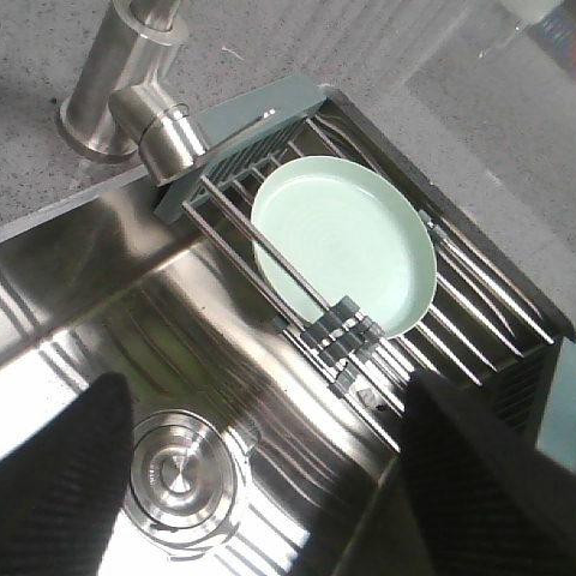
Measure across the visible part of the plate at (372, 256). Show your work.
Real span ~ 18.4 cm
Opposite edges: (282, 166), (426, 310)
Span in pixels = sqrt((426 - 282)**2 + (310 - 166)**2) = 204 px
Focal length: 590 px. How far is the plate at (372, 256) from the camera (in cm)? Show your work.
Distance from the camera = focal length * real span / span in pixels = 590 * 18.4 / 204 = 53.2 cm
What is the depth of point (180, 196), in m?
0.46
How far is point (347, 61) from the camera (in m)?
0.68
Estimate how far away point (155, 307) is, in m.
0.53
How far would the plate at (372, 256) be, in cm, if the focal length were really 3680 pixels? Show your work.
Distance from the camera = focal length * real span / span in pixels = 3680 * 18.4 / 204 = 331.9 cm
